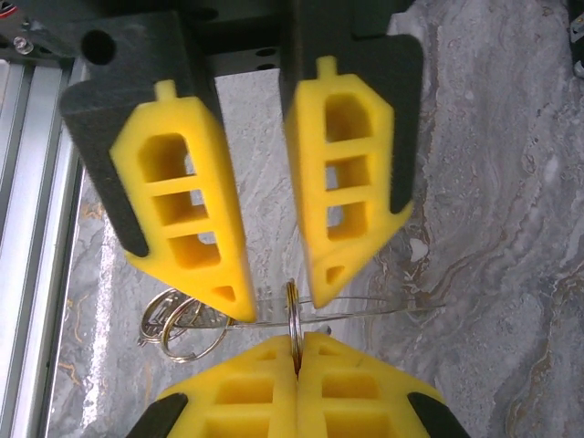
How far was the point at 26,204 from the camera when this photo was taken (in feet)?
0.923

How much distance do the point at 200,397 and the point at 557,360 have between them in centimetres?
37.7

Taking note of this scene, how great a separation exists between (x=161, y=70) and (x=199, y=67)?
18 millimetres

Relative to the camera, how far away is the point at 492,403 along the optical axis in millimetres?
303

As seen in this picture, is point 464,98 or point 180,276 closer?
point 180,276

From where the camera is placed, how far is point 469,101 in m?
0.369

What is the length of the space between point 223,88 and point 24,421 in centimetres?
30.2

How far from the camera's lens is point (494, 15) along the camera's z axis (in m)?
0.402

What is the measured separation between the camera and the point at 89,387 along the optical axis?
0.259 meters

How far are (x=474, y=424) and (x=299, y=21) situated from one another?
347 millimetres

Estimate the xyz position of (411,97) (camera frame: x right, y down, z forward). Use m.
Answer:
(0.025, -0.026, 0.074)

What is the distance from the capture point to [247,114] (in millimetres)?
327

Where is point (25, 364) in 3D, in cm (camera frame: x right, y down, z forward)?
(-19.5, 10.6, 25.7)

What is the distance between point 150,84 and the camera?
67mm

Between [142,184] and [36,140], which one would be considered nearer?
[142,184]

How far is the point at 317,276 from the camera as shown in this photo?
0.298 ft

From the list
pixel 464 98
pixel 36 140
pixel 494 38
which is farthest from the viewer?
pixel 494 38

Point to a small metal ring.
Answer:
(294, 315)
